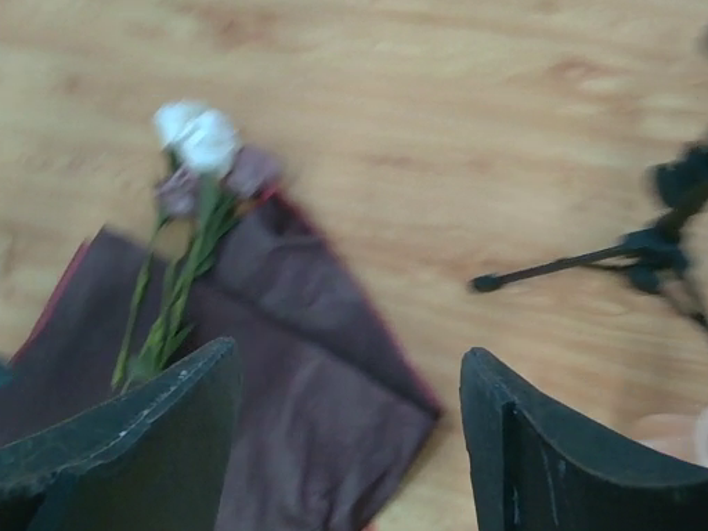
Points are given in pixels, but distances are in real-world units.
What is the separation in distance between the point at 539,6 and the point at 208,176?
0.314 metres

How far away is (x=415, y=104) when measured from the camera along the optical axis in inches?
19.27

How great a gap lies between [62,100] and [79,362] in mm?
264

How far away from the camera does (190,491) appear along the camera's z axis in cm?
10.8

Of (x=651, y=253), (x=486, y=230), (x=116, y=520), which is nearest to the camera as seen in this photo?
(x=116, y=520)

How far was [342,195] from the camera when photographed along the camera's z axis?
469 mm

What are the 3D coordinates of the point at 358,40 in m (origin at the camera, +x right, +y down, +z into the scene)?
(0.005, -0.197, 0.526)

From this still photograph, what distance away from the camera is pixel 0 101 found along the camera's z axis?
22.87 inches

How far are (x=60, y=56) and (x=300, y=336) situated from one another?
1.336 feet

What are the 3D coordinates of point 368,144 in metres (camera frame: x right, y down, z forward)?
(0.012, -0.098, 0.483)

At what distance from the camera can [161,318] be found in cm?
43.6

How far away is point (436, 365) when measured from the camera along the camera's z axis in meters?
0.404

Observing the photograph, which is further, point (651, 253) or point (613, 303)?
point (613, 303)

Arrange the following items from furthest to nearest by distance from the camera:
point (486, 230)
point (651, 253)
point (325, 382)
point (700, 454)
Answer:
point (486, 230) > point (325, 382) > point (651, 253) > point (700, 454)

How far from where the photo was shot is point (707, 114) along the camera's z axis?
17.21 inches

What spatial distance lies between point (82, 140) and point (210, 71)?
0.131 m

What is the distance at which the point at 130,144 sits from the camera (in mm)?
530

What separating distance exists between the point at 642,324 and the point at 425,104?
0.783 ft

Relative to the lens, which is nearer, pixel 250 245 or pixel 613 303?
pixel 613 303

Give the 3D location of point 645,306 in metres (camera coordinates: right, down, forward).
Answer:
(0.197, 0.027, 0.393)

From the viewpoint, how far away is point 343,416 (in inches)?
14.60

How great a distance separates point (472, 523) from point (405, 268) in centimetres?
17.8

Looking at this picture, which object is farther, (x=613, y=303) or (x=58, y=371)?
(x=58, y=371)
